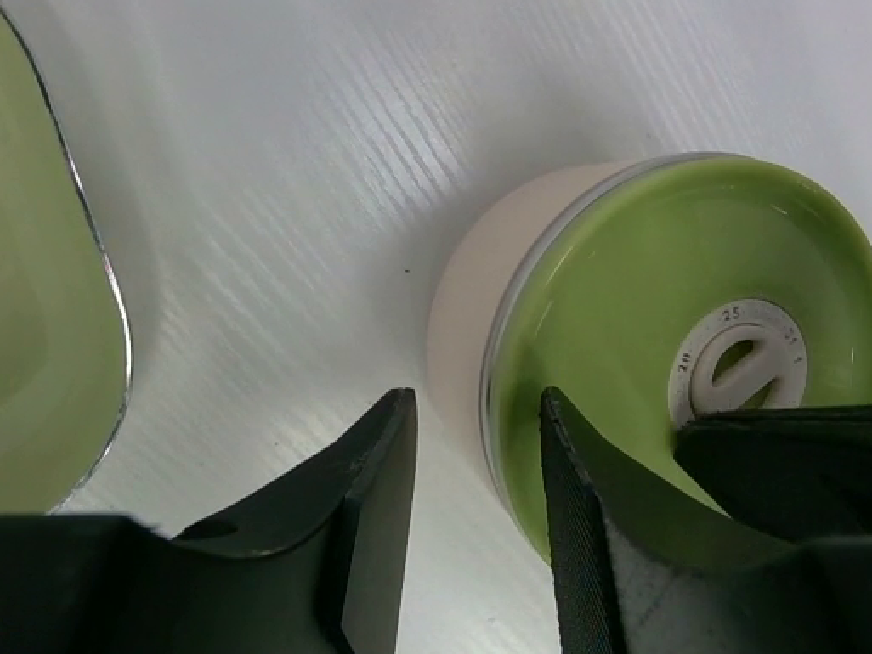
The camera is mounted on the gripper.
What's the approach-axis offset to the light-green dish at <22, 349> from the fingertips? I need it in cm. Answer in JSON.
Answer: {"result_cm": 1.9}
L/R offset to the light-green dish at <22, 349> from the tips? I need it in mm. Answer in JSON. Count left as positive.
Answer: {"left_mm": 114}
